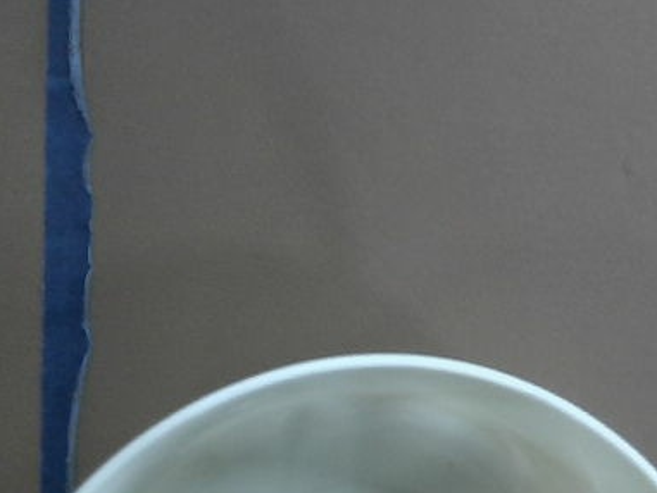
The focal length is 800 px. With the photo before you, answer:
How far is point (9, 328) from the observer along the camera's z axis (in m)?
0.173

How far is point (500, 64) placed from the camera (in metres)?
0.176

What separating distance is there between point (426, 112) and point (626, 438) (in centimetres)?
8.4

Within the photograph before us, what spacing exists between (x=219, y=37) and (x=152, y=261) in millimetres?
51

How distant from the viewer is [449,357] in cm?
17.2

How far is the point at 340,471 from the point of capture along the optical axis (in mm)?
165

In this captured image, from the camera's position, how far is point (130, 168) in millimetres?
175

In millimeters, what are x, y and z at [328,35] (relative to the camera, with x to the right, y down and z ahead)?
(0, -46, 177)

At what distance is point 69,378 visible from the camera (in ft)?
0.566

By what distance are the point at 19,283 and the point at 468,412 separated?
97mm

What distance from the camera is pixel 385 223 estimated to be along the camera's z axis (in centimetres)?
17.4

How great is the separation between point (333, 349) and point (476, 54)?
0.072 meters

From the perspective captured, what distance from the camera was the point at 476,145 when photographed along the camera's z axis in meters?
0.175

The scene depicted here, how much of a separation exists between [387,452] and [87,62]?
4.10 inches

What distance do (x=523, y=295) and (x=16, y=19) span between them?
0.408 ft

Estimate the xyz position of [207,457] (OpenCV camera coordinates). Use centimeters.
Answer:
(-2.4, 4.2, 16.1)

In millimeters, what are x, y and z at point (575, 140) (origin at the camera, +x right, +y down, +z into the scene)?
(55, -24, 176)

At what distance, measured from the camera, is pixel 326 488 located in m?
0.166
